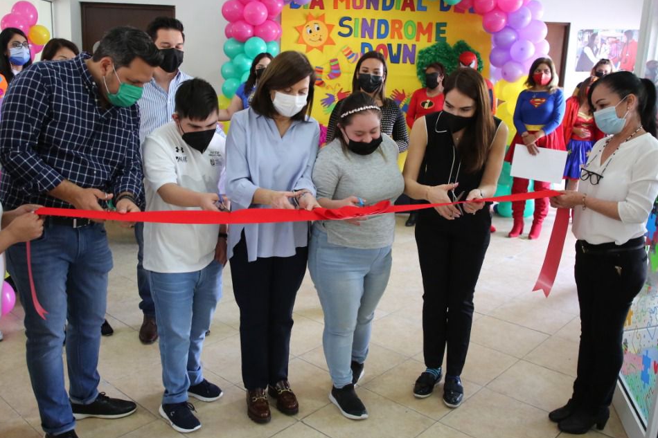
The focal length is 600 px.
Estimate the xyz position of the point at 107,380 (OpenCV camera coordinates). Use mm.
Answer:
(-1105, 809, 2929)

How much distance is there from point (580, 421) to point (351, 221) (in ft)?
4.46

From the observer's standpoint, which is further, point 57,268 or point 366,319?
point 366,319

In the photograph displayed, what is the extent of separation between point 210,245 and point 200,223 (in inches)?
7.2

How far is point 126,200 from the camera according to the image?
216cm

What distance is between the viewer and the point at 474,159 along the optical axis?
2595 mm

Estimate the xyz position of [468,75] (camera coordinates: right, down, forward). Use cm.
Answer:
(58, -60, 255)

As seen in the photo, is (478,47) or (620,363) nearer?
(620,363)

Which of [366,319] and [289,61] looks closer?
[289,61]

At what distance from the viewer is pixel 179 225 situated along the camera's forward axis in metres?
2.35

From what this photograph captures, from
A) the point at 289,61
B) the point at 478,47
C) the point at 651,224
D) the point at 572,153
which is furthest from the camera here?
the point at 478,47

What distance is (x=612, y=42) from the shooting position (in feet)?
23.8

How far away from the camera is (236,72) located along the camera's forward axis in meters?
6.04

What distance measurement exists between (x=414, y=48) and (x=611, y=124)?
4.66 metres

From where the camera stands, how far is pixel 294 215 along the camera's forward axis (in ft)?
7.52

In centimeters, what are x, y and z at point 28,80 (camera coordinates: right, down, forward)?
(-102, -47, 197)

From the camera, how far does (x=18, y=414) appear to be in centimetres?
258

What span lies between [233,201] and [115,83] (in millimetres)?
618

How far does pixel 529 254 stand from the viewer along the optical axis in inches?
218

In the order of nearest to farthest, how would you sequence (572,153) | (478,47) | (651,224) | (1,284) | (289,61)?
(1,284) → (289,61) → (651,224) → (572,153) → (478,47)

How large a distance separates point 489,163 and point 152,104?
1698mm

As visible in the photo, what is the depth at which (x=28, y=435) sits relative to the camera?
8.00 feet

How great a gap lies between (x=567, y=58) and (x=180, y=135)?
6152 millimetres
